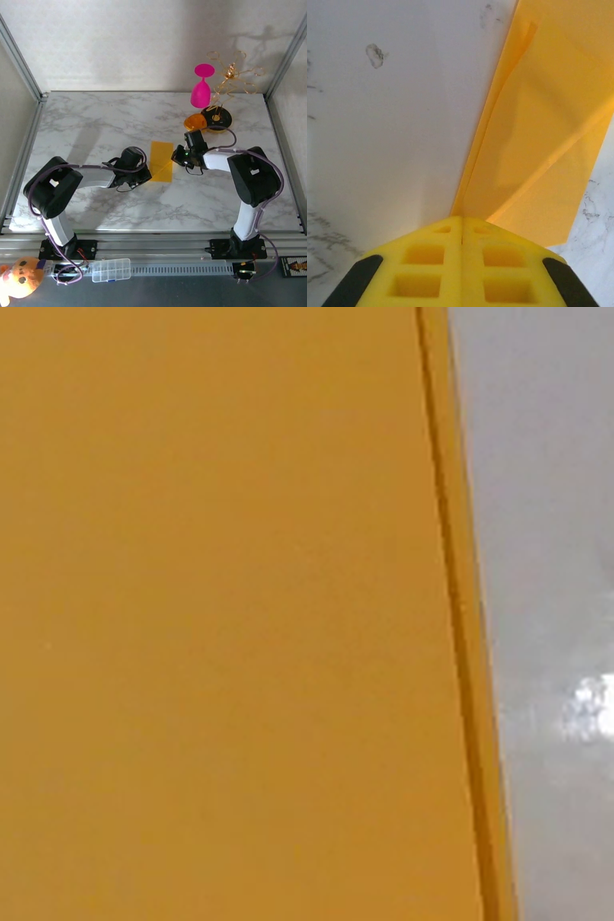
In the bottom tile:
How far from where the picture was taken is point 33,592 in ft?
0.441

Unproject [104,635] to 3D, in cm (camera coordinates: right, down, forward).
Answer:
(-1.9, 0.2, 12.6)

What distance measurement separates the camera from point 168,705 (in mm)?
121

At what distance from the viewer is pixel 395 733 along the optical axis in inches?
3.96

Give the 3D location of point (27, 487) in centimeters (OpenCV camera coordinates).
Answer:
(-2.8, -1.3, 13.3)

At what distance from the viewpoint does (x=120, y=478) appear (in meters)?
0.122

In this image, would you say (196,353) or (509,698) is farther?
(196,353)

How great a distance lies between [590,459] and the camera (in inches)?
3.41

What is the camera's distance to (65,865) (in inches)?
5.33

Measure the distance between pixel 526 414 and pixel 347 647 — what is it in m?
0.025

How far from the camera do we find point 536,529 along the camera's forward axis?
90 mm

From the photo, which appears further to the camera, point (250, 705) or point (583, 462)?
point (250, 705)

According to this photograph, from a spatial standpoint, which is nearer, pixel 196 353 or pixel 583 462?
pixel 583 462

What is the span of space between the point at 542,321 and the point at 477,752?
32mm

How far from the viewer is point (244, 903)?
0.379 feet

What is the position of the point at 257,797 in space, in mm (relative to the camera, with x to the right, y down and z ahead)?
(-4, 16, 113)

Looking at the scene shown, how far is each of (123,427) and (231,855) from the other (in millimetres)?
41

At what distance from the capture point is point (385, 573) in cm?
10.0

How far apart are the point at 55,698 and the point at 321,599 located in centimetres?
4.1
